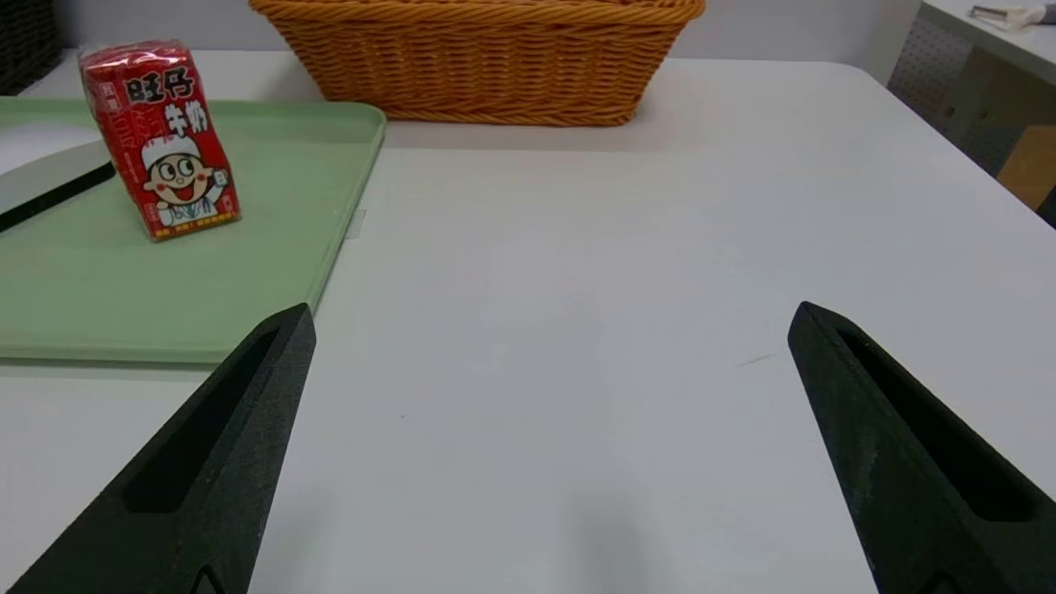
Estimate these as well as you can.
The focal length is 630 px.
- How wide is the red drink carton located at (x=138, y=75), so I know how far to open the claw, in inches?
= 1.9
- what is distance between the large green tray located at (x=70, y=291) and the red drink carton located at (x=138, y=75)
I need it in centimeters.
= 10.8
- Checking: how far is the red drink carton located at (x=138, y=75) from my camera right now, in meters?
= 0.286
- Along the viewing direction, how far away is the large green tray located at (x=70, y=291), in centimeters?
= 30.0
